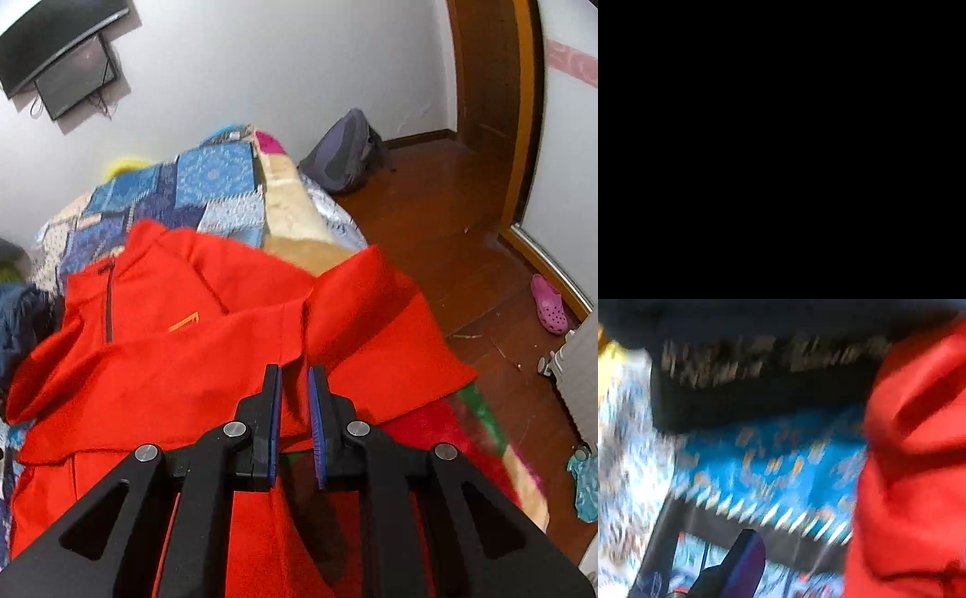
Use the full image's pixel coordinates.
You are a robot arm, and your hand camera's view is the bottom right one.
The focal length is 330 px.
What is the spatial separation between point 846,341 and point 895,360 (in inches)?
1.74

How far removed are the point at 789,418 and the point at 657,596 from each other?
0.174 meters

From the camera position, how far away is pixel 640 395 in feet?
0.905

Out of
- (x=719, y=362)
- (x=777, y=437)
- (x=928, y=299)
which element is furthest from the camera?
(x=777, y=437)

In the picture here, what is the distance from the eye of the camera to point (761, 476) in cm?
24.0

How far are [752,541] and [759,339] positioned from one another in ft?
0.456

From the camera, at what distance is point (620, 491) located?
0.237 metres

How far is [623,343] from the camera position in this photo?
0.160 meters

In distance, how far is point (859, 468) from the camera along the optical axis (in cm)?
23.2

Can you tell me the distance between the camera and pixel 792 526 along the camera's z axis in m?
0.219

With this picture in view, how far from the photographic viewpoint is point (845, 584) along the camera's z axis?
17.7cm

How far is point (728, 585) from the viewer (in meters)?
0.087

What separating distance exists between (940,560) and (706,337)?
16.3 cm

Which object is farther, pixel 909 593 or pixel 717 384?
pixel 717 384

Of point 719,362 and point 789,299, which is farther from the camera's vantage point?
point 719,362

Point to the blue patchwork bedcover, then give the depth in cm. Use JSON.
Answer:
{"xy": [758, 468], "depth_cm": 24.4}

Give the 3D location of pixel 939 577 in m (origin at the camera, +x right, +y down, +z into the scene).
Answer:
(0.075, 0.065, 0.140)

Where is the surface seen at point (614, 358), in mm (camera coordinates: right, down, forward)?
(-169, -85, 285)
